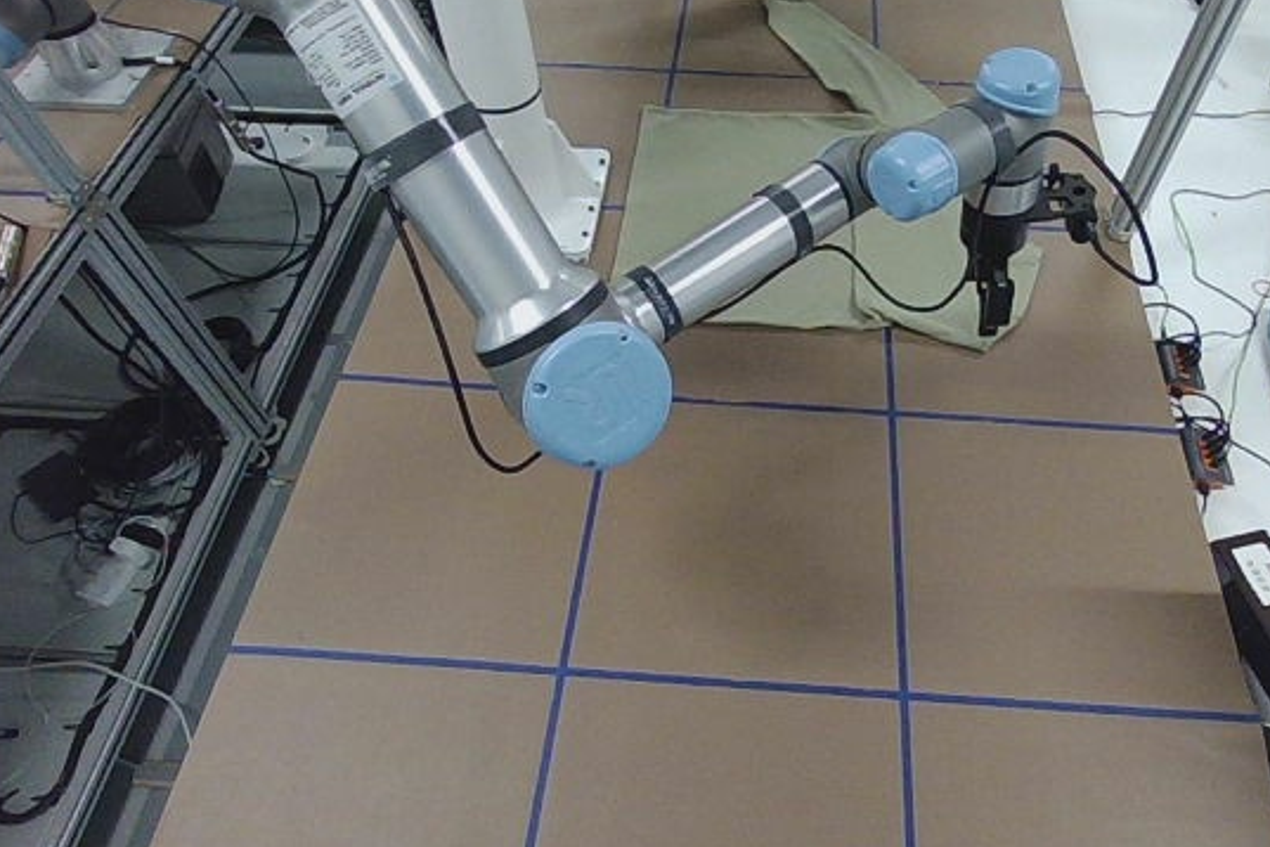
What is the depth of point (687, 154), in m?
1.564
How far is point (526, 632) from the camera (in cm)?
105.6
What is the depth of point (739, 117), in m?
1.625
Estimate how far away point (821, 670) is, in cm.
102.8
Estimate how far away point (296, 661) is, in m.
1.030
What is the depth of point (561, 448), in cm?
65.6
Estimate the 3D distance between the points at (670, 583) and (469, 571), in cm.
25.3
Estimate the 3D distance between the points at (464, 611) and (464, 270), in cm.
56.4
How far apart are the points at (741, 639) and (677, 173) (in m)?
0.858
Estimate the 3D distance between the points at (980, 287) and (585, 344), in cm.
51.0
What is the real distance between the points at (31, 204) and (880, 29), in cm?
161.8
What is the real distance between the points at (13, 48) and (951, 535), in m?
1.769
